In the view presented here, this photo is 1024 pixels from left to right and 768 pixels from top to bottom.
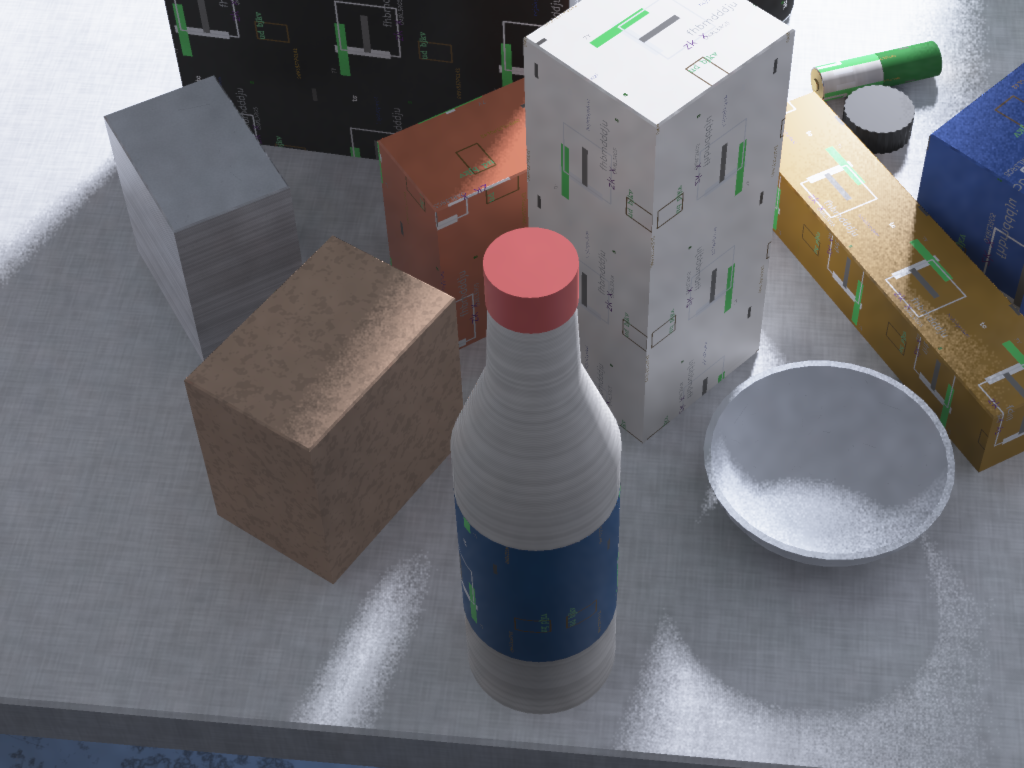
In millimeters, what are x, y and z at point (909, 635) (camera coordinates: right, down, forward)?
(161, 102, 777)

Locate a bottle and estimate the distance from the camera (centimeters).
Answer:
(537, 489), 64.7 centimeters

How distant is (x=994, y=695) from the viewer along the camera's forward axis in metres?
0.759

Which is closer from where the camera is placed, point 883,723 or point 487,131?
point 883,723

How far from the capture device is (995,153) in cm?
84.1

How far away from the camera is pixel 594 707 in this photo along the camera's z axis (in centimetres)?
76.0

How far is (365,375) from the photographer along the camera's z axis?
75.0cm

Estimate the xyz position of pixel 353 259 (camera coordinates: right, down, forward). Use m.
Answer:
(-0.065, -0.051, 0.789)

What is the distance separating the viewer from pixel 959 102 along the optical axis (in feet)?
3.198

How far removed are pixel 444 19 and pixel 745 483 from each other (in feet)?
0.834

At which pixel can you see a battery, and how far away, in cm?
(877,70), 96.8 cm

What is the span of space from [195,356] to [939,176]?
0.348 meters

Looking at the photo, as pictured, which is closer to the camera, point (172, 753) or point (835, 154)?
point (835, 154)

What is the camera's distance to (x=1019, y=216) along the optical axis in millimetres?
836

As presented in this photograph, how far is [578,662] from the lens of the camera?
735 millimetres

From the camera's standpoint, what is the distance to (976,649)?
30.39 inches

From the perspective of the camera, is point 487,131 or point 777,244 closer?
point 487,131

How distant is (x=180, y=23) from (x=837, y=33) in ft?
1.130

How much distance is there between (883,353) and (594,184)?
0.189 m
